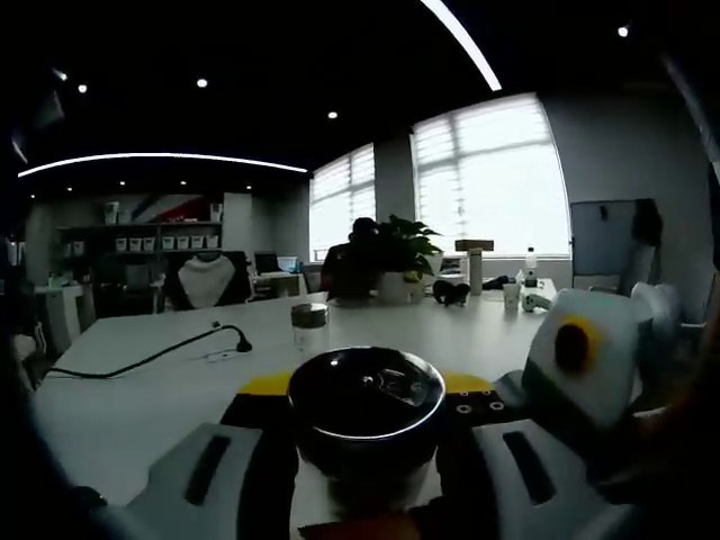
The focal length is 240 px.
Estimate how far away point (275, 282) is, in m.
3.406
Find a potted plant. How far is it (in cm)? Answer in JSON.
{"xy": [406, 248], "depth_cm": 92.8}
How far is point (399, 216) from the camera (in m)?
2.895
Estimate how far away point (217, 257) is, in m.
1.032
